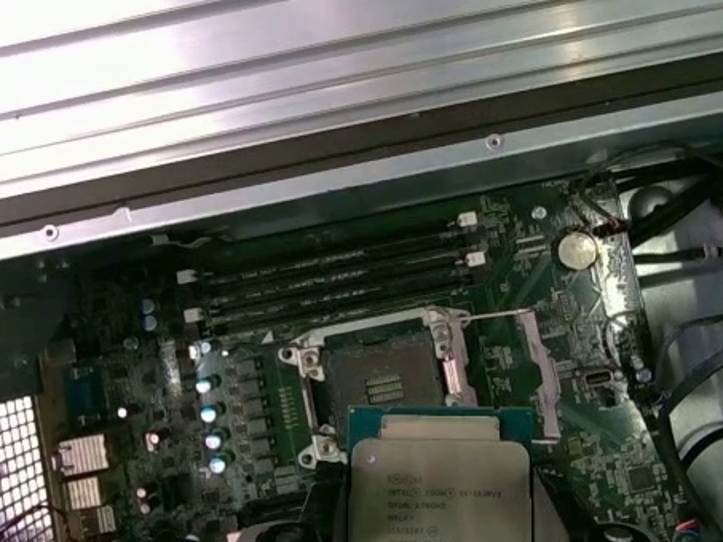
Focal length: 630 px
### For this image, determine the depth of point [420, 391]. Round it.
Approximately 0.33 m.

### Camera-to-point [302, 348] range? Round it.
Maybe 0.34 m.

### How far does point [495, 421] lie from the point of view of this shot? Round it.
0.16 m.

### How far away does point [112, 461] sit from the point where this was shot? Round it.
It's roughly 0.32 m from the lens.

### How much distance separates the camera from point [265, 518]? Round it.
The camera is 0.34 m from point [265, 518].

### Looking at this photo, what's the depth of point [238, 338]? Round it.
I'd estimate 0.34 m.

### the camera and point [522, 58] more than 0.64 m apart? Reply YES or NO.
NO

